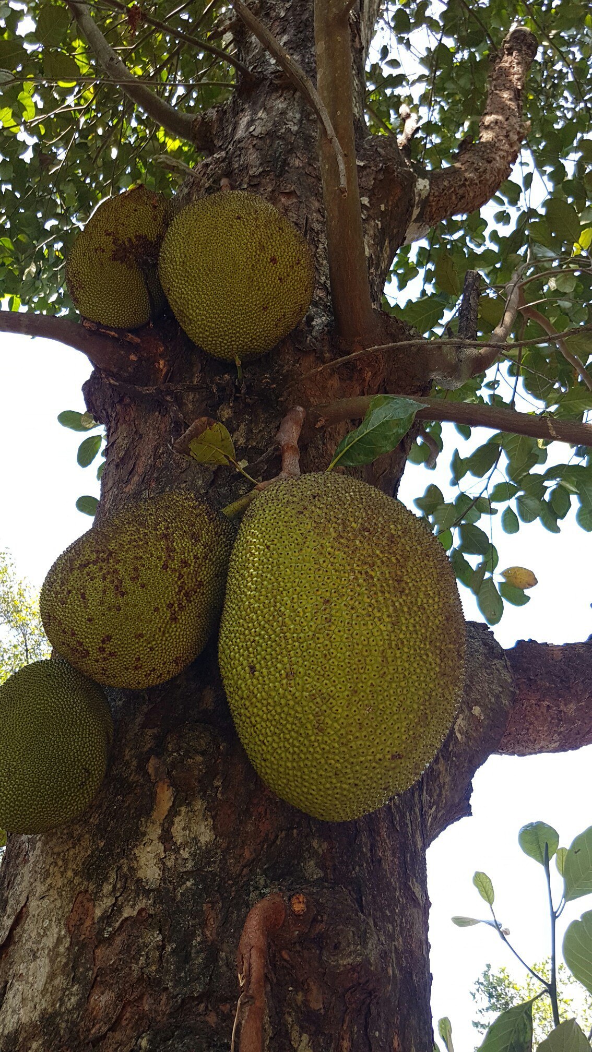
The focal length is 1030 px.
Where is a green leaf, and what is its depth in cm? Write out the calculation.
Location: (377, 430)
Endpoints: (329, 469), (412, 399)
Size in pixels = √((412 - 329)² + (469 - 399)²) = 109 px
Real size ≈ 12.0 cm
Distance from the camera = focal length · real size / size in pixels = 1030 · 12.0 / 109 = 113.4 cm
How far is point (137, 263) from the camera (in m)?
1.357
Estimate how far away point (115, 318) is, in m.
1.348
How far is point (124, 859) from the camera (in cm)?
100.4
